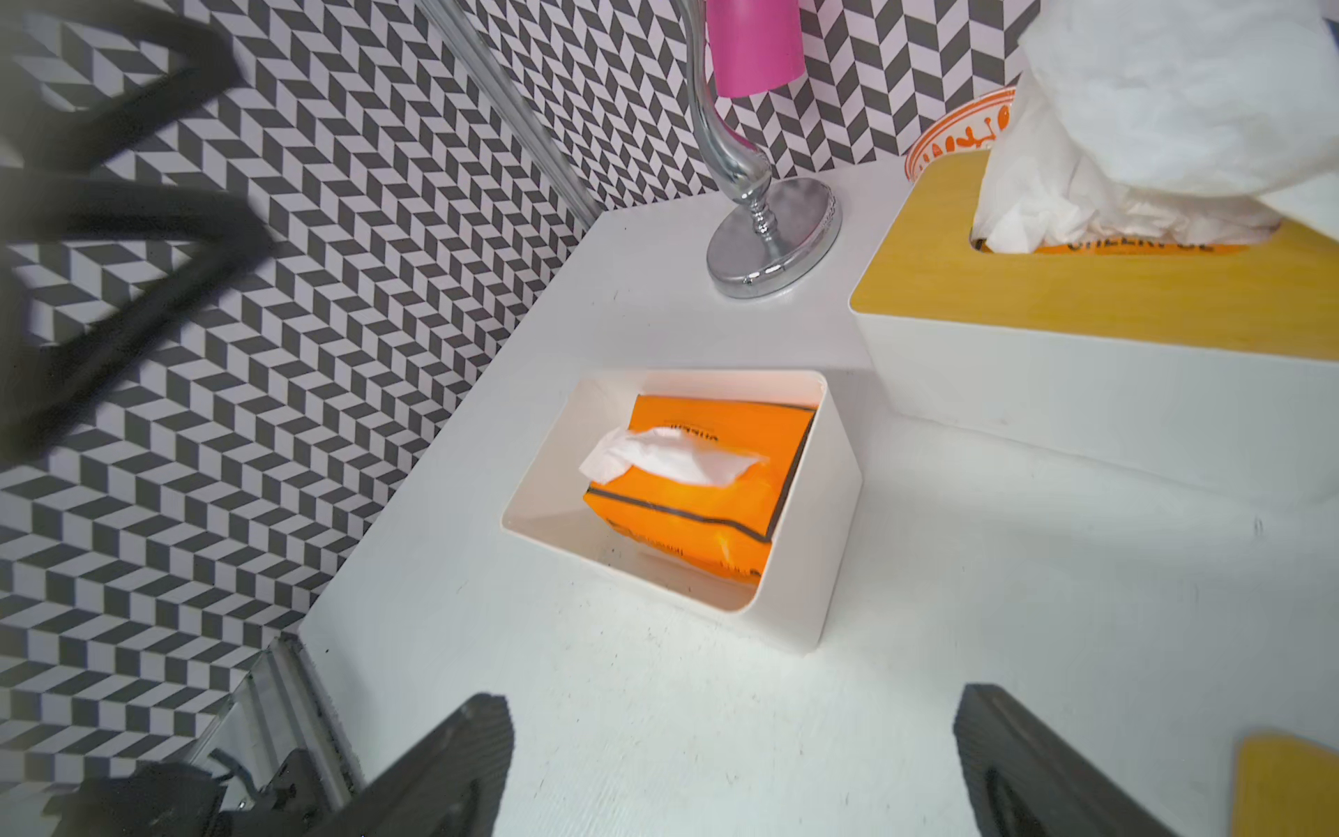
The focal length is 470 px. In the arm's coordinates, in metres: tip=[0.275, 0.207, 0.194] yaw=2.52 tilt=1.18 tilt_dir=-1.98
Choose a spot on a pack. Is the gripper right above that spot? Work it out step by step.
Pack: at (696, 501)
Where the gripper would land: (879, 780)
Error right in the image: about -0.060 m
Error up in the image: about 0.120 m
Image right, in the arm's axes = (cos(yaw), sin(yaw)) = (cos(2.52), sin(2.52)) = (-0.813, 0.582)
Image up, in the arm's axes = (-sin(yaw), cos(yaw)) = (-0.582, -0.813)
Move = error right * image right + error up * image up = -0.060 * (-0.813, 0.582) + 0.120 * (-0.582, -0.813) = (-0.021, -0.132) m
New position = tip + move = (0.275, 0.207) + (-0.021, -0.132) = (0.254, 0.075) m
Length of the move = sqrt((-0.021)^2 + (-0.132)^2) = 0.134 m
Lined up (within 0.02 m)? 0.134 >= 0.02, so no
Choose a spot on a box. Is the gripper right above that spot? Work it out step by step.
Box: at (818, 522)
Where the gripper would land: (879, 780)
Error right in the image: about 0.001 m
Error up in the image: about 0.107 m
Image right, in the arm's axes = (cos(yaw), sin(yaw)) = (cos(2.52), sin(2.52)) = (-0.813, 0.582)
Image up, in the arm's axes = (-sin(yaw), cos(yaw)) = (-0.582, -0.813)
Move = error right * image right + error up * image up = 0.001 * (-0.813, 0.582) + 0.107 * (-0.582, -0.813) = (-0.063, -0.086) m
New position = tip + move = (0.275, 0.207) + (-0.063, -0.086) = (0.212, 0.121) m
Length of the move = sqrt((-0.063)^2 + (-0.086)^2) = 0.107 m
Lined up (within 0.02 m)? 0.107 >= 0.02, so no
